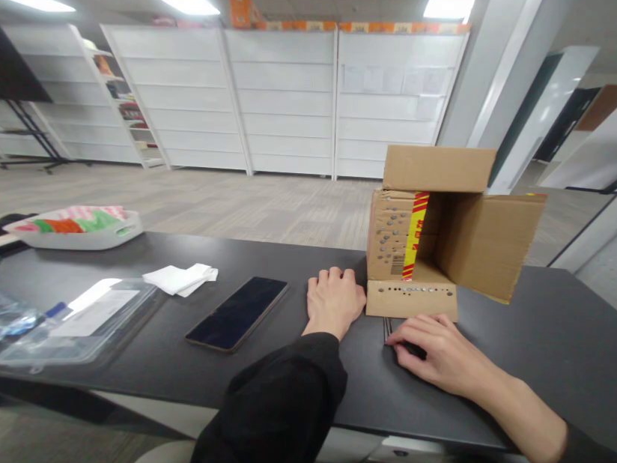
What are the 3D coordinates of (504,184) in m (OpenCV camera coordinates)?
(2.594, -0.840, 2.782)

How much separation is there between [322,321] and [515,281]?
0.278m

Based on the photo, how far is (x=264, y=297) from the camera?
0.411 meters

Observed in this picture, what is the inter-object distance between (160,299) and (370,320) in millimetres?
366

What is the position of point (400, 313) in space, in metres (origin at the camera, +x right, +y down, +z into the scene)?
(0.149, 0.176, 0.354)

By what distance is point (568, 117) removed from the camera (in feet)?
16.151

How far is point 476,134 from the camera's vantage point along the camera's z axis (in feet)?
7.740

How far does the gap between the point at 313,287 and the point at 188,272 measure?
0.816ft

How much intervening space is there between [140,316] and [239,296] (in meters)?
0.149

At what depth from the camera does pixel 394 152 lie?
31.4 centimetres

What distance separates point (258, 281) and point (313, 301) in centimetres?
13.1

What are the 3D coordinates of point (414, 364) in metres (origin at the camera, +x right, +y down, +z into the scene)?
(0.129, 0.215, 0.258)

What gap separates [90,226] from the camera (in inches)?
22.97

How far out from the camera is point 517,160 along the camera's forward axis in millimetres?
2696

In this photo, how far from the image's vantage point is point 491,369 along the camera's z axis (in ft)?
0.726

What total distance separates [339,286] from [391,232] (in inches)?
5.62

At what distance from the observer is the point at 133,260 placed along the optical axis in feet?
2.018

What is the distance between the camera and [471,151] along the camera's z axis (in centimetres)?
28.9
